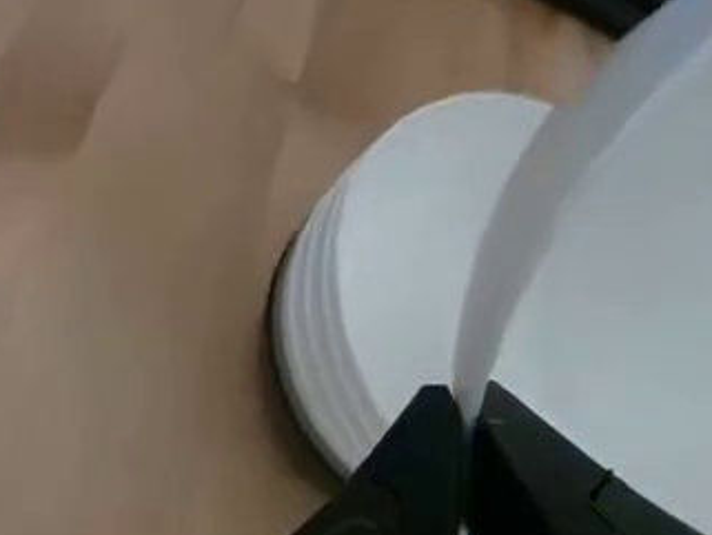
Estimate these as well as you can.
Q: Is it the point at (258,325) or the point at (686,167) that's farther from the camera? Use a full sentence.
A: As for the point at (258,325) and the point at (686,167), the farther away is the point at (258,325).
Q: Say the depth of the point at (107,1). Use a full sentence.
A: The distance between the lens and the point at (107,1) is 39.7 cm.
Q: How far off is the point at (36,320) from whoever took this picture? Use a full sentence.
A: The distance between the camera and the point at (36,320) comes out to 30.7 cm.
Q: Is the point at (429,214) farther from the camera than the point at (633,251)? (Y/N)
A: Y
